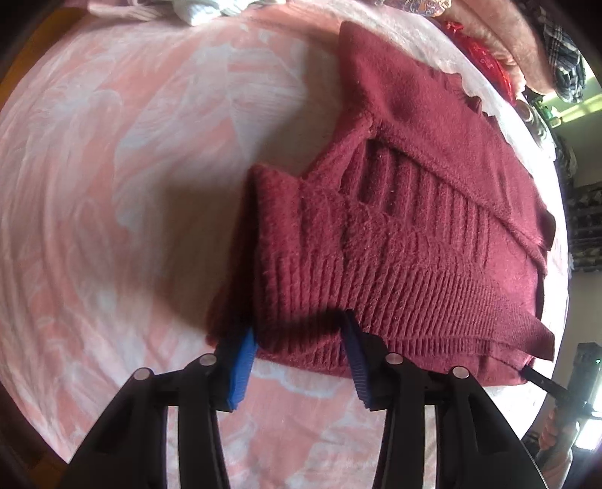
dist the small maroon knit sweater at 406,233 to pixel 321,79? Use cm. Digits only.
15.9
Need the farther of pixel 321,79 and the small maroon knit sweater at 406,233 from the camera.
pixel 321,79
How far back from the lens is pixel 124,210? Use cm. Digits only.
12.0
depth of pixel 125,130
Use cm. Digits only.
12.3
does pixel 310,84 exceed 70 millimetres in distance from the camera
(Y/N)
Y
